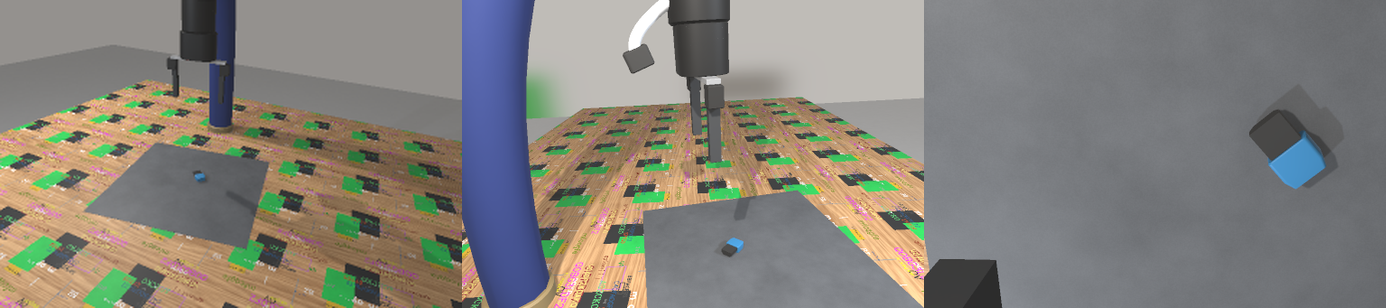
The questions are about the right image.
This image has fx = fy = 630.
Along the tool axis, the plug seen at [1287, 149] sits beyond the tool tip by 0.182 meters.
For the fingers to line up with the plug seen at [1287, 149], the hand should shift 0.017 meters to the right.
